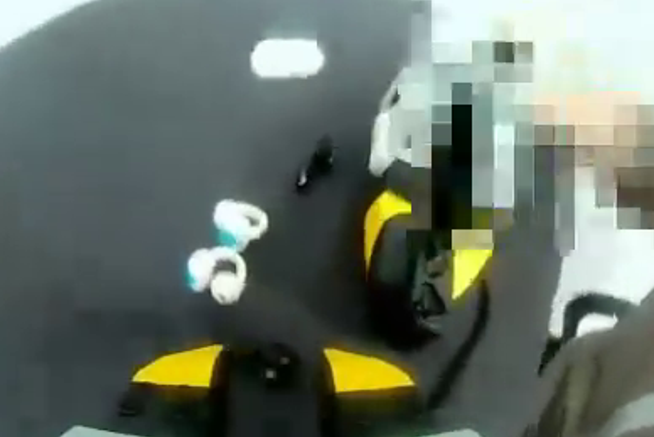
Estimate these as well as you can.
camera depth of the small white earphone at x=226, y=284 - 16.0 centimeters
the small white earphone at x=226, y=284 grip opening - 2.8 centimeters
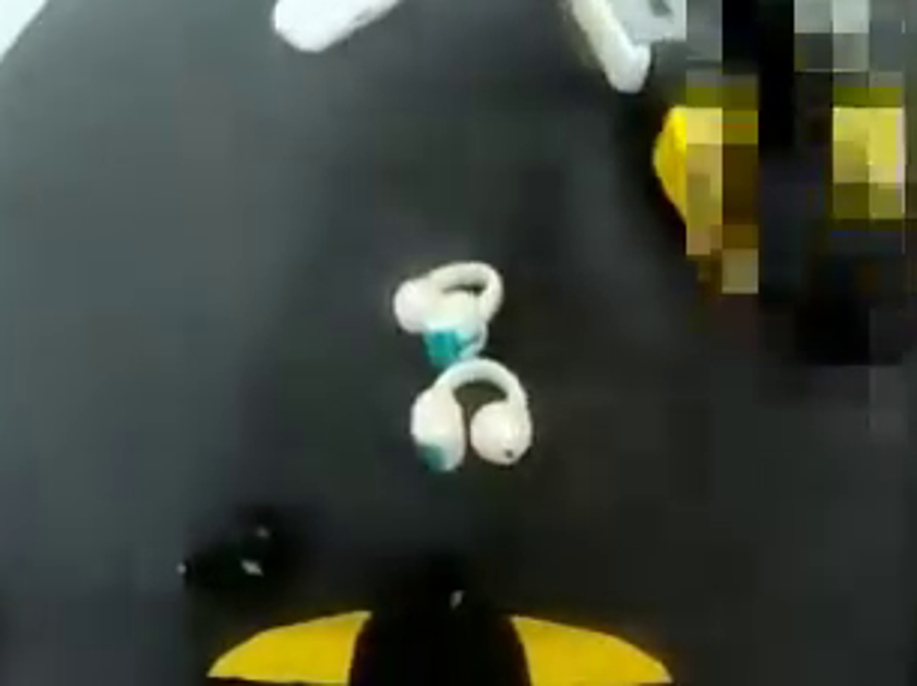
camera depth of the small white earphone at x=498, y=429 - 14.2 centimeters
